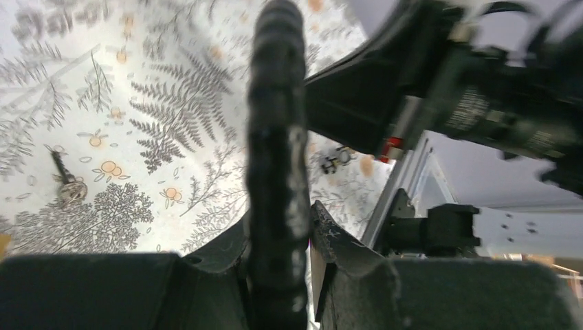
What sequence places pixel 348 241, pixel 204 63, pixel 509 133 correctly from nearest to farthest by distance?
1. pixel 348 241
2. pixel 509 133
3. pixel 204 63

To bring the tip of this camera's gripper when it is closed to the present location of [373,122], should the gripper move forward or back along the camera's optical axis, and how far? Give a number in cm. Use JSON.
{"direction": "forward", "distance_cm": 5.1}

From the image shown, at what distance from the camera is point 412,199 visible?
2.079ft

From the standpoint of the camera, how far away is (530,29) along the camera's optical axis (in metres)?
0.51

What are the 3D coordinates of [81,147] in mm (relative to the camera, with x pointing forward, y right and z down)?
(249, -180, -18)

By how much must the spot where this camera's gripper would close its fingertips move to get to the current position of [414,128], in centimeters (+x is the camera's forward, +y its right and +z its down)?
(3.6, 7.9, -4.4)

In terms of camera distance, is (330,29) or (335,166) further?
(330,29)

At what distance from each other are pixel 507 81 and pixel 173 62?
303 millimetres

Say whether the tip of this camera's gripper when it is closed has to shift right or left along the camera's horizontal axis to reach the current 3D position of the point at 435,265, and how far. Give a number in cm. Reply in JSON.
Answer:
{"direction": "right", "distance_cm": 1.8}

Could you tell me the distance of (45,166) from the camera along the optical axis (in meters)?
0.23

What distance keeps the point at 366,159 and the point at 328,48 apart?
0.21 m

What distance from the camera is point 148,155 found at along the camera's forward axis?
0.937 ft

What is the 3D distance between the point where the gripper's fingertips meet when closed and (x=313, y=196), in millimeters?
285

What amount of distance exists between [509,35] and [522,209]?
0.43 m

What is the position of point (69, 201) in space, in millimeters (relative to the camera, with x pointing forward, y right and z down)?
(238, -182, 27)

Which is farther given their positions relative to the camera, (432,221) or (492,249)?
(432,221)

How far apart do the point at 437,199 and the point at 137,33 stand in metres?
0.70

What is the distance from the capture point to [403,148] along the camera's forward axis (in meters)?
0.20

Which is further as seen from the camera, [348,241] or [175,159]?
[175,159]

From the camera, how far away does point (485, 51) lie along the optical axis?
7.18 inches

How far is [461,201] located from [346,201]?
0.51 m

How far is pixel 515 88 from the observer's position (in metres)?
0.18

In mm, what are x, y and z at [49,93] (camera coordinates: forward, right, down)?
(241, -200, -62)

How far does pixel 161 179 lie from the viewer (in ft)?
0.95

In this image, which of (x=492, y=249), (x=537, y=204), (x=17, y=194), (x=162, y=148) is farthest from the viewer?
(x=537, y=204)

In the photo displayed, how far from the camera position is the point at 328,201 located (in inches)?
17.84

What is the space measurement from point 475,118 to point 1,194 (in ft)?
1.09
